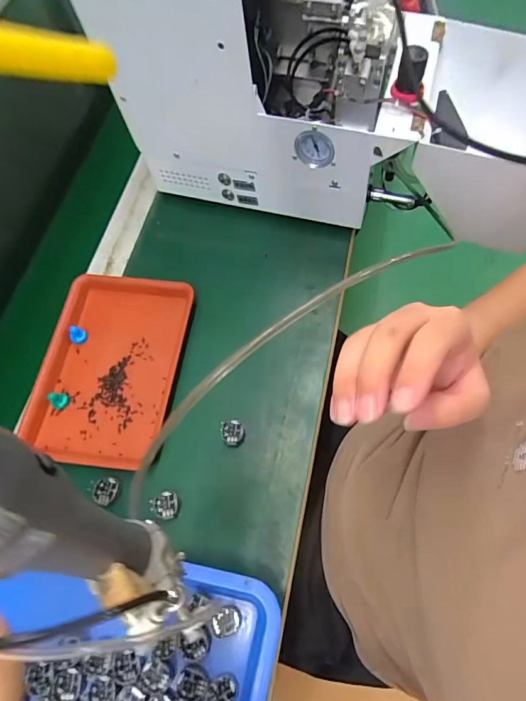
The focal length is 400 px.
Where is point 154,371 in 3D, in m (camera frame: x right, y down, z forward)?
(-0.126, 0.030, 0.501)

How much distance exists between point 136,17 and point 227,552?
20.02 inches

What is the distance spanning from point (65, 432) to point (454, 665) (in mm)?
438

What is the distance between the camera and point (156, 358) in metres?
0.51

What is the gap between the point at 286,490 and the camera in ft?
1.38

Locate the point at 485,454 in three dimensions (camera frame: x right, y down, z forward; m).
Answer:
(0.155, 0.073, 0.255)

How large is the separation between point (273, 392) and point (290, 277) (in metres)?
0.16

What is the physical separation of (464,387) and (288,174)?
0.37 metres

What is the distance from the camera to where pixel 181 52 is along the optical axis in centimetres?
41.3

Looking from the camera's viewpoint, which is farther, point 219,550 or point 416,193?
point 416,193

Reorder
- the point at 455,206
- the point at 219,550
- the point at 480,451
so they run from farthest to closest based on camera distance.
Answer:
the point at 455,206 → the point at 219,550 → the point at 480,451

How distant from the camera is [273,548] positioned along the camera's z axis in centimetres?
39.6

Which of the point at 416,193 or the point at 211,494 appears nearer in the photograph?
the point at 211,494

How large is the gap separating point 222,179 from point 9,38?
475mm

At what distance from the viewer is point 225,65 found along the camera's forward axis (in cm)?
41.4

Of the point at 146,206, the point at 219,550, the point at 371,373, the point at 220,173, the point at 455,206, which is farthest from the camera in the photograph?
the point at 146,206

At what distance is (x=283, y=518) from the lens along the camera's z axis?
15.88 inches

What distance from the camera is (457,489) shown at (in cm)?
26.4

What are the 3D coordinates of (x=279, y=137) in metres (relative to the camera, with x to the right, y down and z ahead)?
(0.023, -0.233, 0.465)

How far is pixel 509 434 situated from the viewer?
0.807ft

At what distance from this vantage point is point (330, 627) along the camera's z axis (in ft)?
1.48

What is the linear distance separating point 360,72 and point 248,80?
11.0 centimetres

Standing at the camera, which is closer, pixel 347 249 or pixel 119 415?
pixel 119 415
